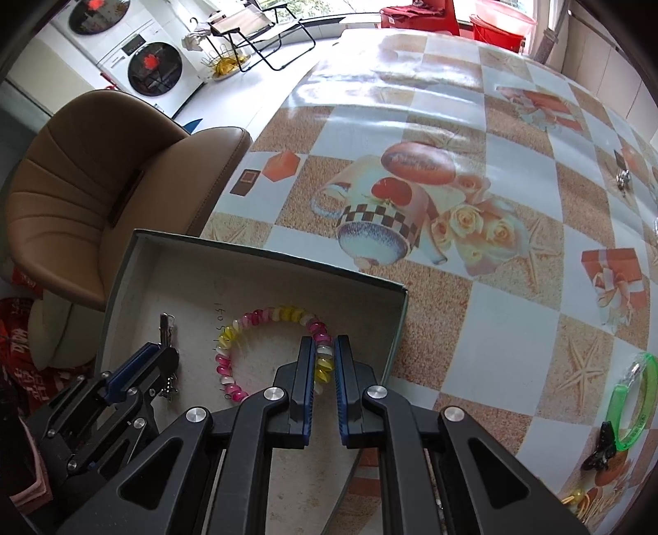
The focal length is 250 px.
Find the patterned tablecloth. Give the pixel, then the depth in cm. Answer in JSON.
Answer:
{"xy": [513, 309], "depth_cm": 11.3}

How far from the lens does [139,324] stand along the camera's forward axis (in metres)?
0.176

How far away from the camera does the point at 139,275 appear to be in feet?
0.565

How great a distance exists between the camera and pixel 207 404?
0.141 meters

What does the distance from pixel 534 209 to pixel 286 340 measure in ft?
0.605

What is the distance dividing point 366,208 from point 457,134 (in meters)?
0.101

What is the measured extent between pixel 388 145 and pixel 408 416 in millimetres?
175

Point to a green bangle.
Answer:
[637, 403]

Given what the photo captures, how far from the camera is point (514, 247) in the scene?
0.121m

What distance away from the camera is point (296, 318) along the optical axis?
5.43 inches

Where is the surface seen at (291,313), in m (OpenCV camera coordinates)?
(-0.017, 0.018, 0.139)

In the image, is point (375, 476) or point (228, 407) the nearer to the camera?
point (375, 476)

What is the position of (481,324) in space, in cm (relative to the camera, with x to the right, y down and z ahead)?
(8.8, 2.4, 11.8)

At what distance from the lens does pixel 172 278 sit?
0.576 ft

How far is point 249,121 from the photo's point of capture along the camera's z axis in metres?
1.118

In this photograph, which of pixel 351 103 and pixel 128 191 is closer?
pixel 351 103

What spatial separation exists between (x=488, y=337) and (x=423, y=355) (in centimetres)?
3.9

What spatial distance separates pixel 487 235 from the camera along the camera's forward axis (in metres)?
0.128
